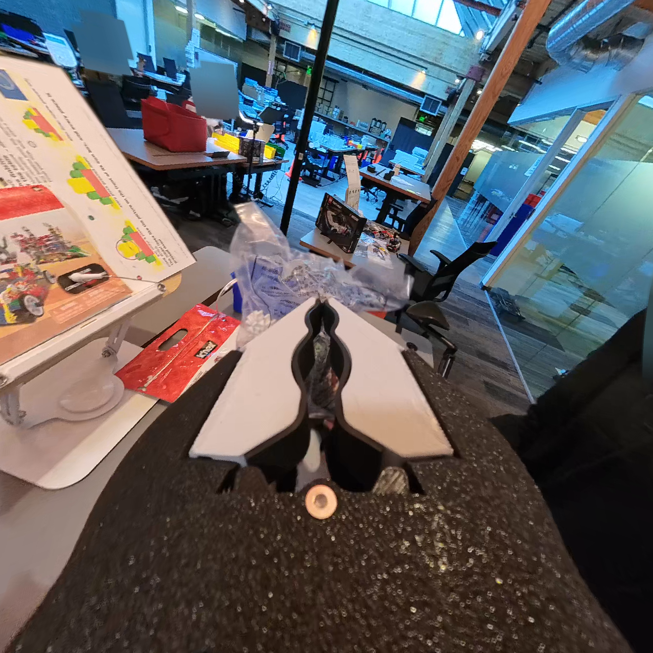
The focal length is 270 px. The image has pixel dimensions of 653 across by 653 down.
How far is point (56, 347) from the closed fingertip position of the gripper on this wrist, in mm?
295

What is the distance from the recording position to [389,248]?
2271 millimetres

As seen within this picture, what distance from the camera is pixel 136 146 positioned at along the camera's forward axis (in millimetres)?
2047

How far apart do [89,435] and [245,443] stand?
1.479 ft

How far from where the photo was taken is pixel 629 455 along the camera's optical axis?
0.26 metres

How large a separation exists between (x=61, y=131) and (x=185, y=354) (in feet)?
1.15

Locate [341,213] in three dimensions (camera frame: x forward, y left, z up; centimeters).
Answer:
(193.1, -10.4, 79.7)

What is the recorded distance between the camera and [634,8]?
252.6 centimetres

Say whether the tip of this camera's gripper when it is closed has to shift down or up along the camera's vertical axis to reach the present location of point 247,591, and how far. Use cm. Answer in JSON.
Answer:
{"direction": "down", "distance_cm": 5.5}

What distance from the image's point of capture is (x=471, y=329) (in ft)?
10.21

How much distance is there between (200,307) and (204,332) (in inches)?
3.42

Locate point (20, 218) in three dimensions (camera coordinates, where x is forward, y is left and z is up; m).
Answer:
(0.282, 0.315, 0.111)

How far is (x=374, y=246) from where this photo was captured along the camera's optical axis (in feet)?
7.21

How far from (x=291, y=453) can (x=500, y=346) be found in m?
3.50

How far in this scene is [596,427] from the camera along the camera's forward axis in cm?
29.2

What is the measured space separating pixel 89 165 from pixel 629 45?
17.159 feet

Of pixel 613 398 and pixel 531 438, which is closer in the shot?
pixel 613 398

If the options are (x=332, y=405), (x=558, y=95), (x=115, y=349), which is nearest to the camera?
(x=332, y=405)

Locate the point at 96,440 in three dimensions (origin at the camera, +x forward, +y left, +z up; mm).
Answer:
(373, 314, -156)

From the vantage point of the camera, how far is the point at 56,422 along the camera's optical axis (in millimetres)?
375

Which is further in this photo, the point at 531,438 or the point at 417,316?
the point at 417,316

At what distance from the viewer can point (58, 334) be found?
0.948ft

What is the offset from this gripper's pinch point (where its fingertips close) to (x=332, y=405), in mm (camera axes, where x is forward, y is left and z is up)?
(24, -3, -66)

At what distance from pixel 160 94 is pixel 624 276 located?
22.977ft

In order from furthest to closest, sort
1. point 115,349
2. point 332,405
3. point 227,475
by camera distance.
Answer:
point 115,349 → point 332,405 → point 227,475

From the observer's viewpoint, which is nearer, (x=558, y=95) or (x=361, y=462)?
(x=361, y=462)

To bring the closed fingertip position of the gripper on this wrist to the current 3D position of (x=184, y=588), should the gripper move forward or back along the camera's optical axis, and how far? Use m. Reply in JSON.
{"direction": "back", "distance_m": 0.110}
